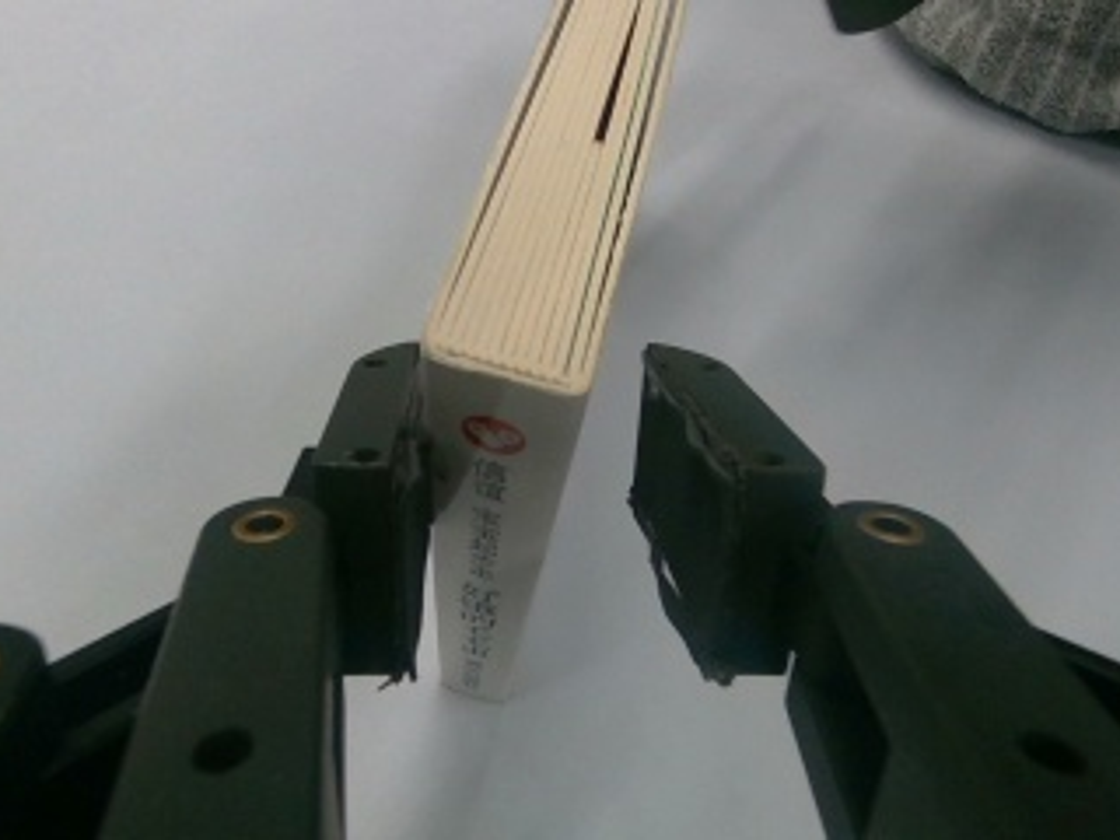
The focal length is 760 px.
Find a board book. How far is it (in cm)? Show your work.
Position in the image: (568, 211)
Endpoints: (432, 312), (598, 354)
Span in the image = √((598 − 432)² + (354 − 312)²) = 171 px
Actual span ≈ 1.9 cm
Distance = focal length × actual span / span in the image = 760 × 1.9 / 171 = 8.4 cm
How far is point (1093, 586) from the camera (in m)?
0.20
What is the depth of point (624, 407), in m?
0.22
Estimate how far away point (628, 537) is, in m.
0.20
